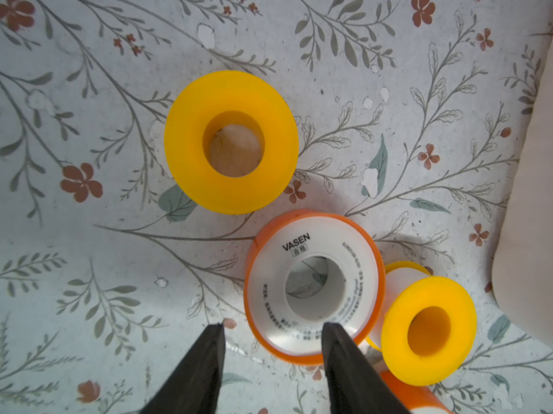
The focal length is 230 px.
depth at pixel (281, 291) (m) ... 0.107
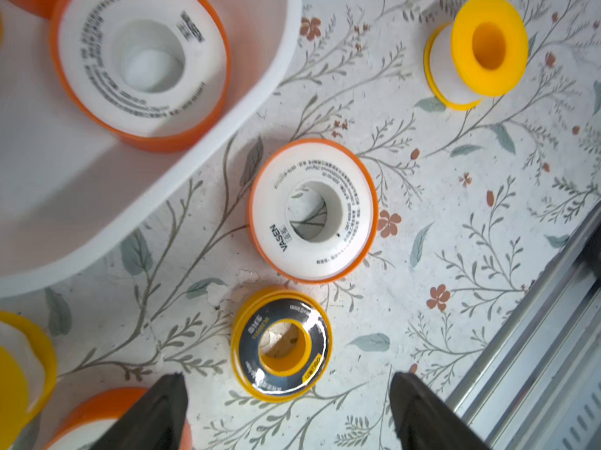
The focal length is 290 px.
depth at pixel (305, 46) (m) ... 0.174
